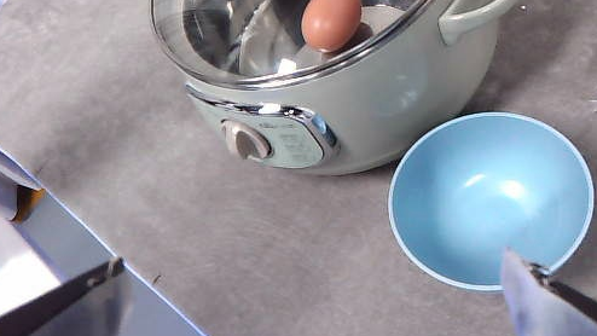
the brown egg near (332, 13) vertical displacement from fingertip boresight, wrist camera: 0.031 meters up
the brown egg near (332, 13) forward offset from fingertips along the gripper's axis: 0.315 meters
lateral correction for the brown egg near (332, 13): 0.010 meters to the right
